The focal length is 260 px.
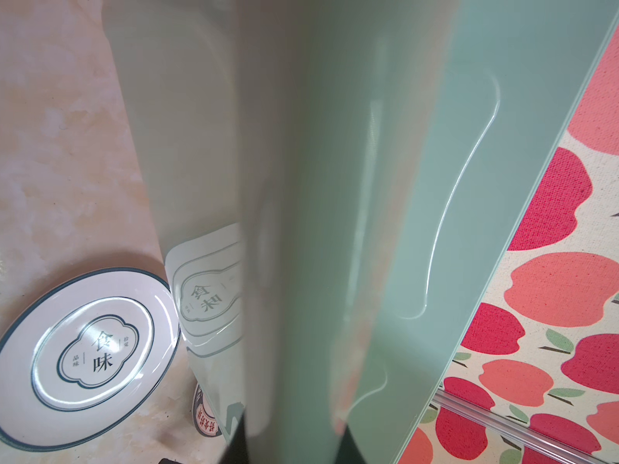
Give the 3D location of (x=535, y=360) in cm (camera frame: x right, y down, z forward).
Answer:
(49.3, 26.5, 61.0)

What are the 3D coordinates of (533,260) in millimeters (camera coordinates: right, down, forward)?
(371, 43, 459)

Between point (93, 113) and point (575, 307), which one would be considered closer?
point (93, 113)

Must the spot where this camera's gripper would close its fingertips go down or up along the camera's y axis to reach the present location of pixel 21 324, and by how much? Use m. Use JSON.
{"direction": "down", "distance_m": 0.031}

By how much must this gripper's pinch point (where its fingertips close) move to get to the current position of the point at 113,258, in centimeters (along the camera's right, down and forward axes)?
(-21.8, -2.1, 18.7)

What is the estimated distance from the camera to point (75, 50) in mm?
230

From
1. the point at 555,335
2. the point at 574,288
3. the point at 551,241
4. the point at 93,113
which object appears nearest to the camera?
the point at 93,113

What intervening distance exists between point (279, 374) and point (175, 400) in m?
0.405

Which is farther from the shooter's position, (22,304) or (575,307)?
(575,307)

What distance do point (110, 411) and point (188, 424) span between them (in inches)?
5.62

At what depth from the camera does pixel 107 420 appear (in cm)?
29.8

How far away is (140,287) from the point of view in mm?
301

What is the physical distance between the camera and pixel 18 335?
22.1 centimetres

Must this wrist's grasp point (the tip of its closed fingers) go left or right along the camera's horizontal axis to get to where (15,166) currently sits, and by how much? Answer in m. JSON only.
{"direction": "left", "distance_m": 0.249}

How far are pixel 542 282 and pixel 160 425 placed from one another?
0.652 metres

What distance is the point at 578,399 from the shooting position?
62.1cm

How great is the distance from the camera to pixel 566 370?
0.587m

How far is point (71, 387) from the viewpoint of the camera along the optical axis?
0.259 metres

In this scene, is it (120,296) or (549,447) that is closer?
(120,296)

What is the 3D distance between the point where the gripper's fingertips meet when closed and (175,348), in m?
0.326

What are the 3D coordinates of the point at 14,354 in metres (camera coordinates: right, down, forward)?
(-0.270, 0.105, 0.221)

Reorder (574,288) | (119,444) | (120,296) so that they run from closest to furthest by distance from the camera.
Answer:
(120,296) < (119,444) < (574,288)

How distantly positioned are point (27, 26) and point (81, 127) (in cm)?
7.9

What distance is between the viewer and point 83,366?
0.266m

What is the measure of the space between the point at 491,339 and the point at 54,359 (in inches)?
30.74

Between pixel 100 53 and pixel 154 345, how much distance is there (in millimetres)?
320

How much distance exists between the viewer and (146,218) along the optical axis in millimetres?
308
